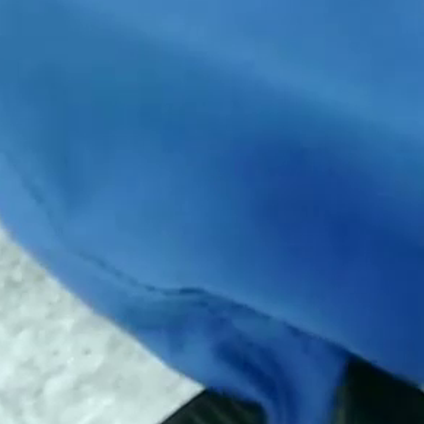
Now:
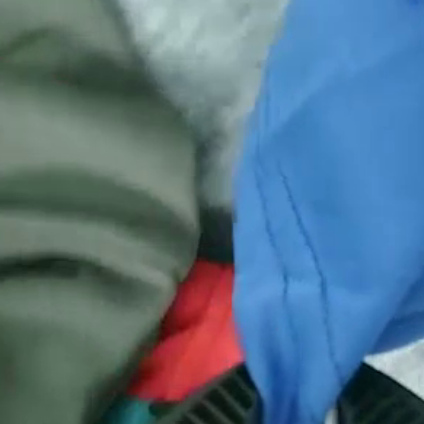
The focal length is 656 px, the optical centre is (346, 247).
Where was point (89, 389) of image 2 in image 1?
out of view
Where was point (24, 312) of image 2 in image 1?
out of view
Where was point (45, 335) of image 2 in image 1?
out of view
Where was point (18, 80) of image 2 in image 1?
out of view
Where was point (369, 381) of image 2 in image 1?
on the gripper
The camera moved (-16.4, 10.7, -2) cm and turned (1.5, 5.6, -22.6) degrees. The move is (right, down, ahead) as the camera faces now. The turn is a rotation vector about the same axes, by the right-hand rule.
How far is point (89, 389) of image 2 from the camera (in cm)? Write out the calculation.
Match in image 1: out of view, so can't triangulate
Estimated depth ≈ 12.8 cm
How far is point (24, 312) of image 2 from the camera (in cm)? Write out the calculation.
Match in image 1: out of view, so can't triangulate
Estimated depth ≈ 12.6 cm
